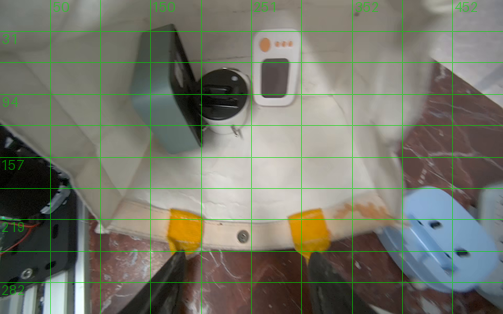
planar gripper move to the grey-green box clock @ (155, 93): Left 8.7 cm, then up 6.5 cm
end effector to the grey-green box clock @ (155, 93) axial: 11.2 cm
